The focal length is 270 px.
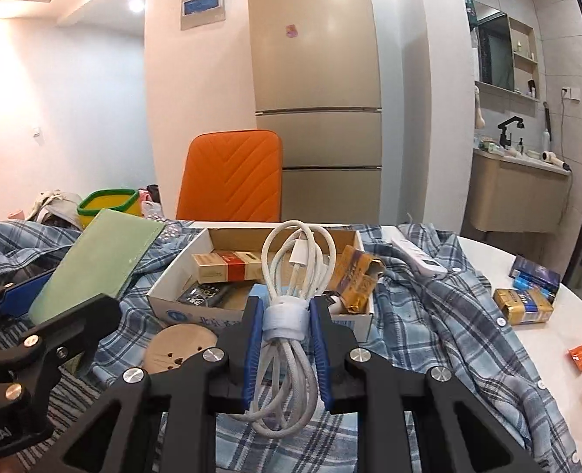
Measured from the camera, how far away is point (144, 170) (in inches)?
121.26

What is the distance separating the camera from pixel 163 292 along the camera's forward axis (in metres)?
0.29

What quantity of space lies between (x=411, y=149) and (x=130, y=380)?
1.53 meters

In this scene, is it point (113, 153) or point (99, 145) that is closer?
point (99, 145)

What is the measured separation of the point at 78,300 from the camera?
0.11 meters

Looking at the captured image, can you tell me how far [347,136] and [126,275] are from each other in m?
1.04

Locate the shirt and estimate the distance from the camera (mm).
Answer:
(439, 311), 257 mm

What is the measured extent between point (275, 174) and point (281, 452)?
1.955ft

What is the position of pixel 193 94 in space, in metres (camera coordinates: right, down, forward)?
(-0.625, -0.916, 1.467)

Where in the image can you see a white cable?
[295,285]

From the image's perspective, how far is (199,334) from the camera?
240 mm

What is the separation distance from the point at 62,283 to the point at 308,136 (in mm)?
1042

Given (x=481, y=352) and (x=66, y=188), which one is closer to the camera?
(x=481, y=352)

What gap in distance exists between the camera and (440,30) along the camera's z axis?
78.9 cm

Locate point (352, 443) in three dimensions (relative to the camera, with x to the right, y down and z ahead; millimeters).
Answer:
(47, 155, 153)

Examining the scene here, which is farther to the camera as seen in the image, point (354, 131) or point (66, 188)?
point (66, 188)

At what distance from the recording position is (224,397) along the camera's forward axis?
6.5 cm

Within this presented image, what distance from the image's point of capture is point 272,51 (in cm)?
89.5

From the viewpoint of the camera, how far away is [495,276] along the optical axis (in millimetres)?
327
